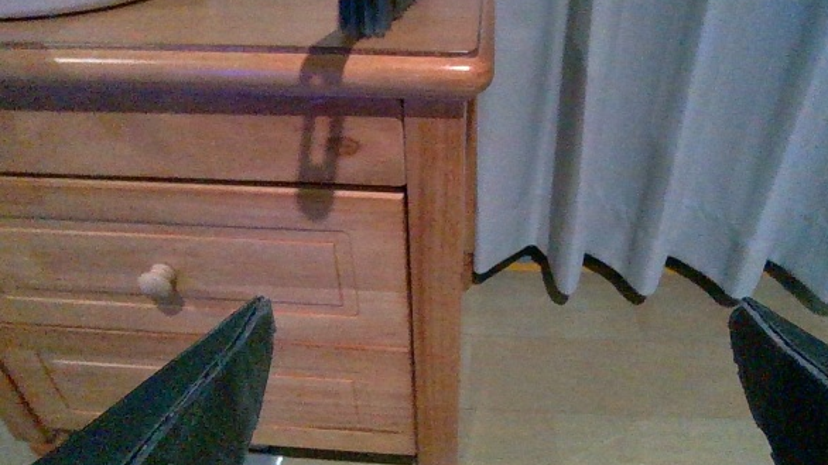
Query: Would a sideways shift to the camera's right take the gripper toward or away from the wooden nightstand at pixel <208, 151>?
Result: away from
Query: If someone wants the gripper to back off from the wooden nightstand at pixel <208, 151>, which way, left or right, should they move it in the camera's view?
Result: right
